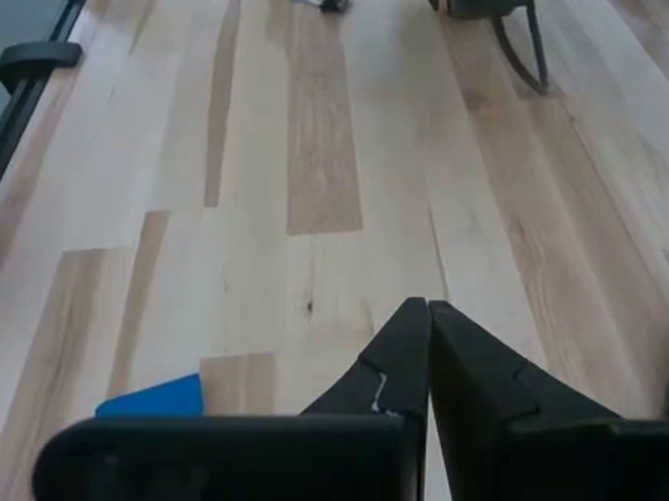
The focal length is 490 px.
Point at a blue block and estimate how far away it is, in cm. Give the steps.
Location: (171, 398)
Edge pixels: (100, 405), (201, 394)
Size in pixels = √((201 - 100)² + (405 - 394)²) = 102 px
Real size ≈ 4.7 cm
Distance from the camera = focal length × real size / size in pixels = 490 × 4.7 / 102 = 22.6 cm
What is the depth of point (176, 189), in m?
0.314
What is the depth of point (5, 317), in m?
0.258
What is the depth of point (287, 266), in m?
0.282
